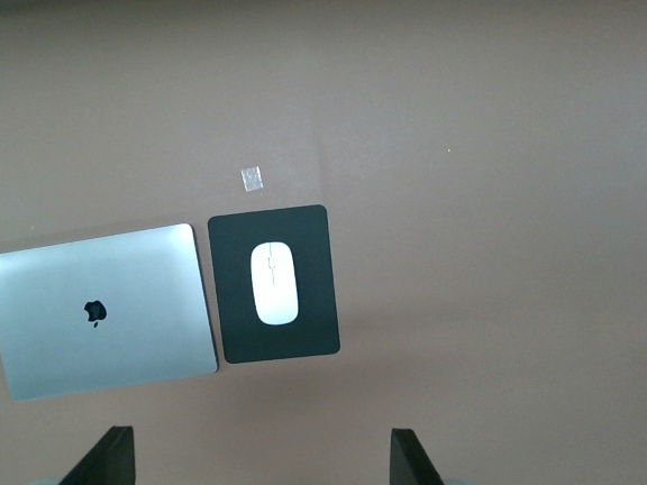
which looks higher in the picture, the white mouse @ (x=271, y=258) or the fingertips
the white mouse @ (x=271, y=258)

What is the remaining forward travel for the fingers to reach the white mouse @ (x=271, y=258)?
around 43.6 centimeters

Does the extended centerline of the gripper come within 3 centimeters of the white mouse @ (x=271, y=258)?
nope

